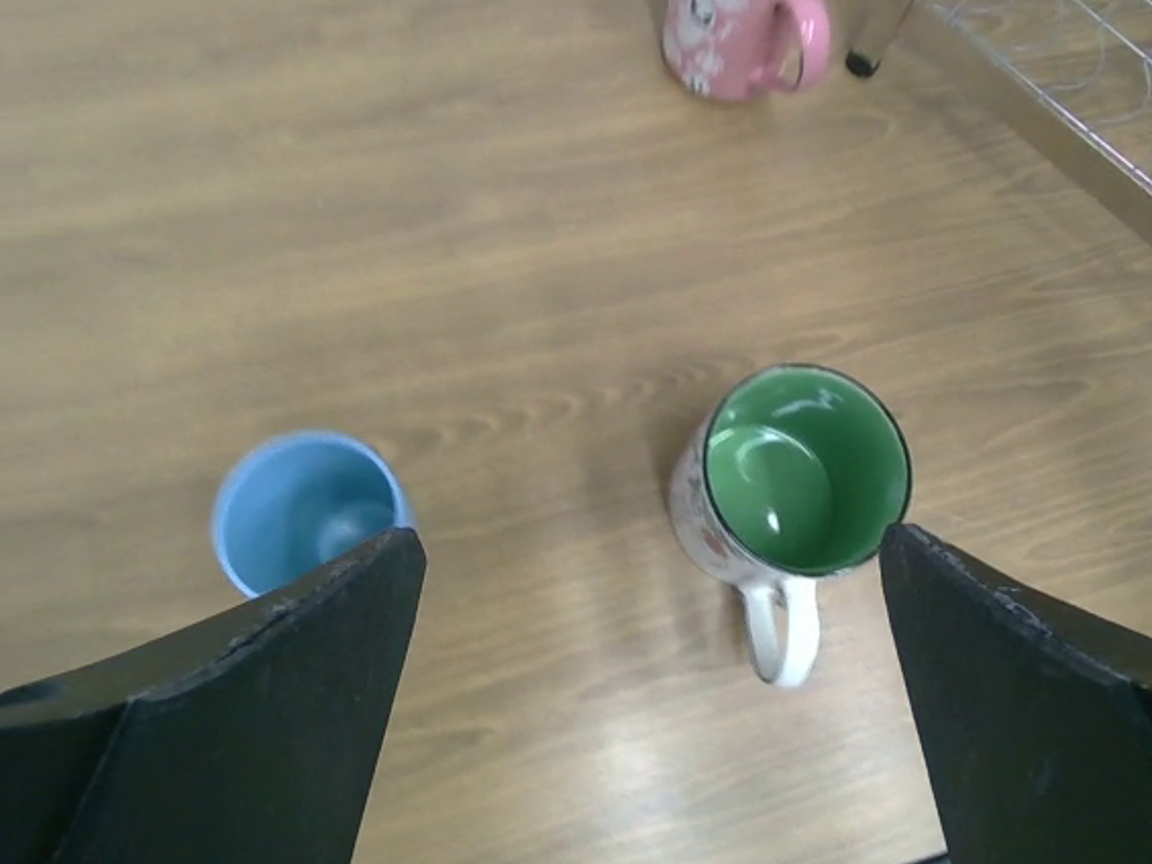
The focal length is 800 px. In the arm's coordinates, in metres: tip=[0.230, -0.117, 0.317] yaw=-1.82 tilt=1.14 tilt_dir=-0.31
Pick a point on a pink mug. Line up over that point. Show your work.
Pink mug: pixel (741, 9)
Going straight down, the gripper lands at: (585, 610)
Error right in the picture ≈ 0.077 m
Error up in the picture ≈ 0.329 m
Picture right, in the arm's axes = (cos(yaw), sin(yaw)) = (cos(-1.82), sin(-1.82)) = (-0.247, -0.969)
Picture up, in the arm's axes = (-sin(yaw), cos(yaw)) = (0.969, -0.247)
Move = error right · picture right + error up · picture up = 0.077 · (-0.247, -0.969) + 0.329 · (0.969, -0.247) = (0.300, -0.156) m
New position = tip + move = (0.230, -0.117) + (0.300, -0.156) = (0.530, -0.273) m
Distance to move = √(0.300² + (-0.156)²) = 0.338 m
Lined up already (within 0.02 m)? 0.338 ≥ 0.02, so no
